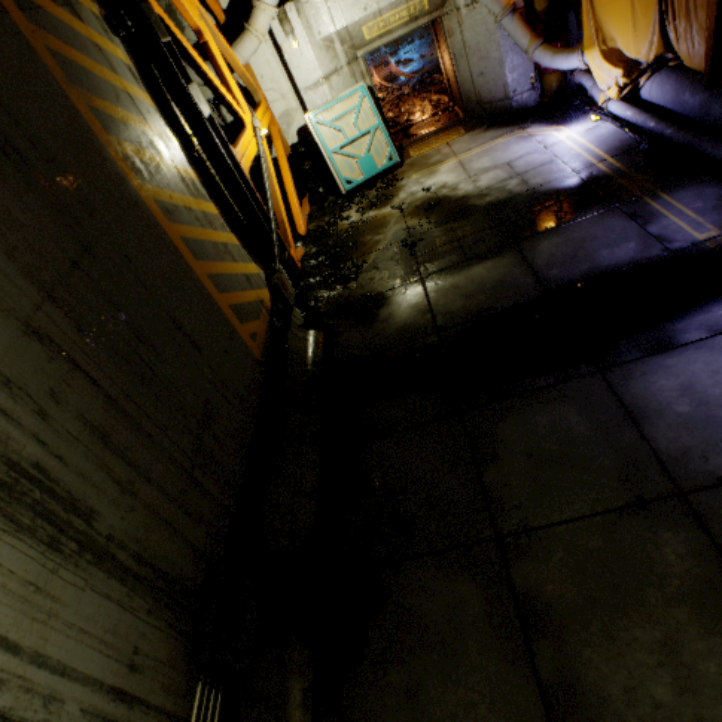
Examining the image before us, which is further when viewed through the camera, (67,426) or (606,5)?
(606,5)

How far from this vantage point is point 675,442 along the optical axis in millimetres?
4235

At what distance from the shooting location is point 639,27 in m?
7.80

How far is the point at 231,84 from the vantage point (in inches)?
346

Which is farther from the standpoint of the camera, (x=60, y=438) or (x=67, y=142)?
(x=67, y=142)

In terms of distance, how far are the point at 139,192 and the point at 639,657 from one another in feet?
18.3

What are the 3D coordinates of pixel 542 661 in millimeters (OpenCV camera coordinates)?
(1284, 2123, 3508)

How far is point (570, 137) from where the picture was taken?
918cm

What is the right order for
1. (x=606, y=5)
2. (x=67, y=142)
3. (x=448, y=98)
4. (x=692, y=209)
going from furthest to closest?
(x=448, y=98)
(x=606, y=5)
(x=692, y=209)
(x=67, y=142)

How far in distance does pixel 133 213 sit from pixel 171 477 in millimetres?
2448

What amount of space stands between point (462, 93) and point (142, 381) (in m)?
11.1

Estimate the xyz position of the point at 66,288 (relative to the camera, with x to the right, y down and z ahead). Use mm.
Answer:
(-2078, -521, 3290)

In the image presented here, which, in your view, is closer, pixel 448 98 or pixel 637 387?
pixel 637 387

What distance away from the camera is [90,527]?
9.51 ft

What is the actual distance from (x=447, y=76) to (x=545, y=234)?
792cm

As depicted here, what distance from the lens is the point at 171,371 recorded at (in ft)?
13.7

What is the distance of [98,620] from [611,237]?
699 centimetres

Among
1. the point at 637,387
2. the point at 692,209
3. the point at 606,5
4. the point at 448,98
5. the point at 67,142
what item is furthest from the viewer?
the point at 448,98

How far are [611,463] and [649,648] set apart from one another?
4.76 feet

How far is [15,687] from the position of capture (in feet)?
7.42

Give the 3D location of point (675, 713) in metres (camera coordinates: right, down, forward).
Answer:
(1.92, 2.16, 3.07)

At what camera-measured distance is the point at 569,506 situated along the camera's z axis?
4197 mm

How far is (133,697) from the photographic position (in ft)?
9.32
